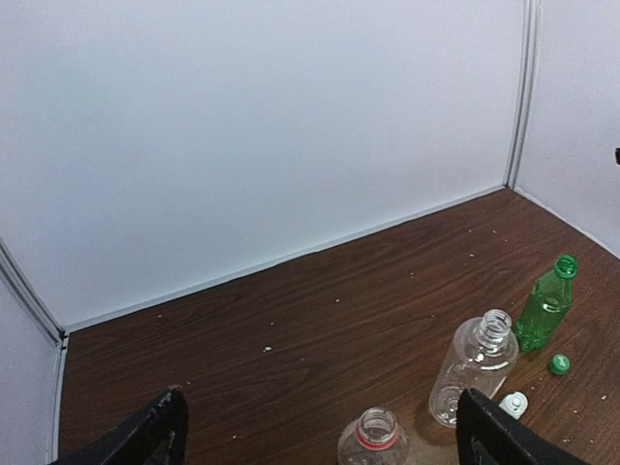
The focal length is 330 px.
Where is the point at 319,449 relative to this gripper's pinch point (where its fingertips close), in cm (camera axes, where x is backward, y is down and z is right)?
(-23.3, 18.8, 0.0)

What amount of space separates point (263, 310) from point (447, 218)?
1.481 ft

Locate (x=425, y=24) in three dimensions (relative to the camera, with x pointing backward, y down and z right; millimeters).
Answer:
(-503, -414, 205)

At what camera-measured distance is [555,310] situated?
33.7 centimetres

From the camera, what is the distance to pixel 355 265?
1.926ft

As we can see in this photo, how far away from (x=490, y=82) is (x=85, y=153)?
0.834 metres

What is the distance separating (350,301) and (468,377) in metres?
0.269

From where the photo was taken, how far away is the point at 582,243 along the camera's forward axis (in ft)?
1.896

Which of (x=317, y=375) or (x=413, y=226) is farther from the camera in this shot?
(x=413, y=226)

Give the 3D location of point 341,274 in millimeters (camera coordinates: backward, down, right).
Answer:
(-572, 57, 41)

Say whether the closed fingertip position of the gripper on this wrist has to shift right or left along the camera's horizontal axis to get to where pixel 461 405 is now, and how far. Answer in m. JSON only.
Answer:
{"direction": "right", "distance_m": 0.045}

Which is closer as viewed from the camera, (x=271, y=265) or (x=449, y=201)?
(x=271, y=265)

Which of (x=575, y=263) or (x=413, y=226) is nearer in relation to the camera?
(x=575, y=263)

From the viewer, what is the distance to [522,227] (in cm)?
64.6

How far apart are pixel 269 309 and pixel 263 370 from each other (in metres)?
0.116

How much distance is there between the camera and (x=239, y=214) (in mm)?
553

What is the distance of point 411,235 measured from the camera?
64.9 cm

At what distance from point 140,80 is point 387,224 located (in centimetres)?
54.5

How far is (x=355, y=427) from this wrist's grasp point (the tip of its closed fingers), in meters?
0.179

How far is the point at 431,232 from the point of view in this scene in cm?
65.5

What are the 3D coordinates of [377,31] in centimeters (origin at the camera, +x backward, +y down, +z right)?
(-48.0, -36.6, 10.3)

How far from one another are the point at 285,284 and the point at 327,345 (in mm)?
151

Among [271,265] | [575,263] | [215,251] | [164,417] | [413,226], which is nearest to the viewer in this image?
[164,417]

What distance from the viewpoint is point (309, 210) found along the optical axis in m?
0.609

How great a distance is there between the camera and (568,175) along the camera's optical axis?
0.654m

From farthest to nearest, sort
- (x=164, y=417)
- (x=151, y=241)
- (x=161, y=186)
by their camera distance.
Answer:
(x=151, y=241) > (x=161, y=186) > (x=164, y=417)

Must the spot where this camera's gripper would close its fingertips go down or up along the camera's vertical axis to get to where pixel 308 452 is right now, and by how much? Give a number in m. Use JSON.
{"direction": "down", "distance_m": 0.191}
